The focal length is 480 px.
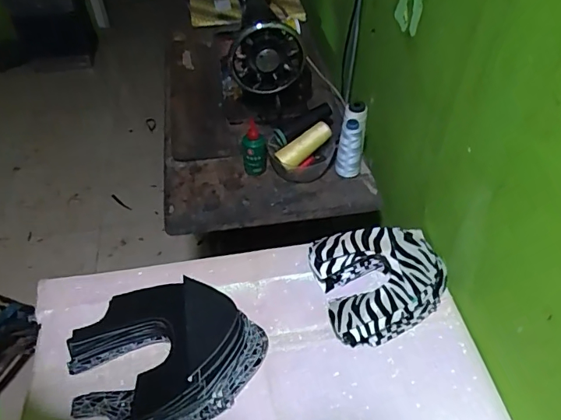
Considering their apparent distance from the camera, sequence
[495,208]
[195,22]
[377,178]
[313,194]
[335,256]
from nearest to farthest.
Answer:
[495,208] → [335,256] → [313,194] → [377,178] → [195,22]

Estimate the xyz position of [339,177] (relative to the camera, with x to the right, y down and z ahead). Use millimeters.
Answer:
(113, -62, 920)

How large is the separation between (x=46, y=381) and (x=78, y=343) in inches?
2.60

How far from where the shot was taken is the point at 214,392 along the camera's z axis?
23.40 inches

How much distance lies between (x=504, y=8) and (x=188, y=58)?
83.5cm

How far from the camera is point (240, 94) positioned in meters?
1.051

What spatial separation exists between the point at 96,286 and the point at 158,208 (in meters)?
1.248

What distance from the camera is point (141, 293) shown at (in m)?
0.686

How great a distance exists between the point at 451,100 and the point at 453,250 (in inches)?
8.75

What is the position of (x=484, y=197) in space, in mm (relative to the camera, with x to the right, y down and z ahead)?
(272, -16, 644)

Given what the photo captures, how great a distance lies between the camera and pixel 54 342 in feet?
2.231

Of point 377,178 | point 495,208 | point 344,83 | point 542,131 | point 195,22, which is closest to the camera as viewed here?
point 542,131

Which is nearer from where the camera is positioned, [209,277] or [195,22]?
[209,277]

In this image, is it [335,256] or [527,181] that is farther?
[335,256]

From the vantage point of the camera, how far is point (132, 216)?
6.098ft

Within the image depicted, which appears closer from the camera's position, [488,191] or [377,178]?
[488,191]

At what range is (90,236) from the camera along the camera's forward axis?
1.781m

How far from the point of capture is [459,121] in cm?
68.0

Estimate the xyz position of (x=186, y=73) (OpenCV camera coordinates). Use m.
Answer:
(-0.234, -0.340, 1.182)

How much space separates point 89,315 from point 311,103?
0.623 m

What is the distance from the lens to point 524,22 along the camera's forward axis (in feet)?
1.652

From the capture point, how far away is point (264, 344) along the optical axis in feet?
2.181

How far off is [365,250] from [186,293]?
0.265 metres
